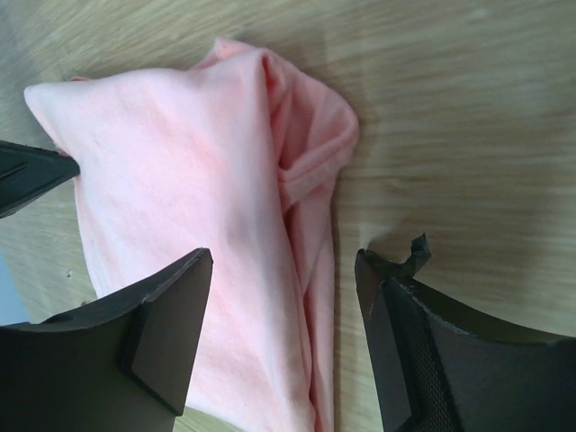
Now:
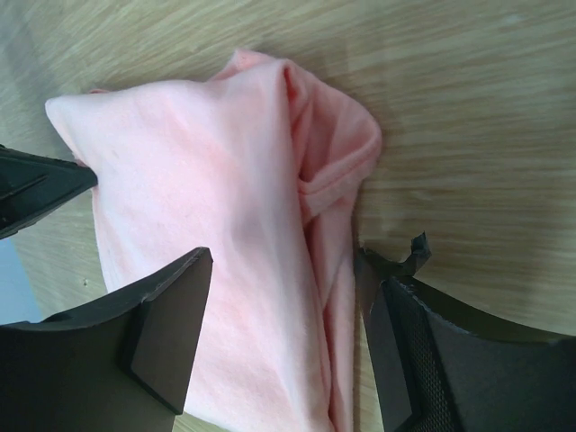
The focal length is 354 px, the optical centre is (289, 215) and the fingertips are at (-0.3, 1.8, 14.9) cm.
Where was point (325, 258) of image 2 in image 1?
[304, 244]
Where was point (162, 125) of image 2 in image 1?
[144, 113]
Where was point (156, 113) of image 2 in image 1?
[138, 102]
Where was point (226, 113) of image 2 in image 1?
[207, 102]
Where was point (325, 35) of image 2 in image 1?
[304, 25]
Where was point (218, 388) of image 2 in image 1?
[202, 374]
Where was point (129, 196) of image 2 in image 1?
[111, 185]
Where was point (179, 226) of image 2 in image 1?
[162, 215]
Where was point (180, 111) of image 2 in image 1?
[162, 99]
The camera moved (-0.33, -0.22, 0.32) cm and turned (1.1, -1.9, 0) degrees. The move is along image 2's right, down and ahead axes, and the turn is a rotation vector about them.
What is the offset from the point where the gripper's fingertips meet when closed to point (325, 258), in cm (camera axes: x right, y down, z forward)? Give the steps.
In image 1: (304, 244)
Lens distortion: small
Corrected for the turn = (304, 244) rotated by (-1.1, 1.9, 0) degrees = (316, 251)
Parallax in x = 316 - 325 = -9 px, too small to triangulate
Depth ≈ 14.0 cm
Right of the camera = (x - centre x) · depth / focal length = (325 - 289) · 14.0 / 354 = 1.4 cm
Down from the camera = (y - centre y) · depth / focal length = (258 - 215) · 14.0 / 354 = 1.7 cm
From the fingertips = (right, down, depth) - fingertips = (1.4, 1.7, 14.0) - (-0.3, 1.8, 14.9) = (1.7, -0.1, -0.9) cm
Would the fingertips close on that exact spot? yes
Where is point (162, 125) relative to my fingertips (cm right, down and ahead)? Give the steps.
In image 1: (144, 113)
Lens distortion: small
Corrected for the turn = (144, 113) rotated by (-1.1, 1.9, 0) degrees = (158, 122)
Parallax in x = 158 - 162 = -4 px, too small to triangulate
Depth ≈ 16.8 cm
Right of the camera = (x - centre x) · depth / focal length = (162 - 289) · 16.8 / 354 = -6.0 cm
Down from the camera = (y - centre y) · depth / focal length = (125 - 215) · 16.8 / 354 = -4.3 cm
From the fingertips = (right, down, depth) - fingertips = (-6.0, -4.3, 16.8) - (-0.3, 1.8, 14.9) = (-5.7, -6.1, 1.9) cm
Would the fingertips close on that exact spot? no
